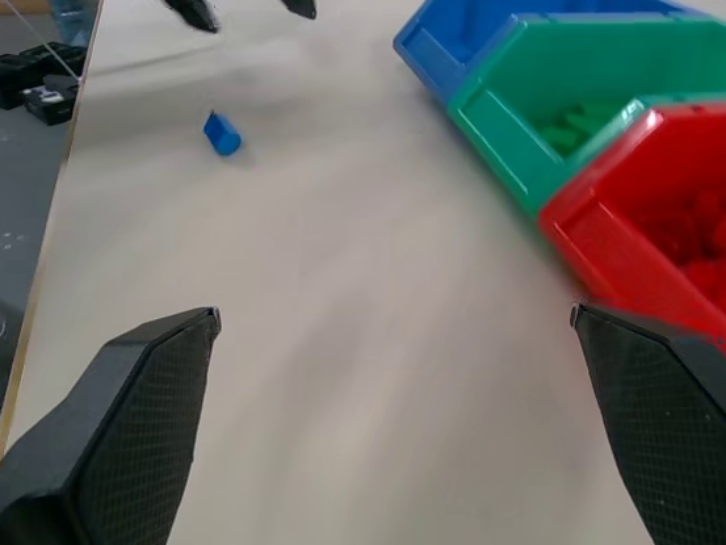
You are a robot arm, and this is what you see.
the spot at (99, 319) distance to camera ... 0.217 metres
distance to the spot at (470, 104) minus distance to the spot at (613, 377) ... 0.212 metres
the spot at (355, 479) range from camera ... 0.167 metres
farther of the spot at (376, 297) and the spot at (701, 411) ... The spot at (376, 297)
viewer distance to the spot at (326, 256) ... 0.252 metres
Euclidean the spot at (470, 104)–the spot at (701, 411) ... 0.262 metres
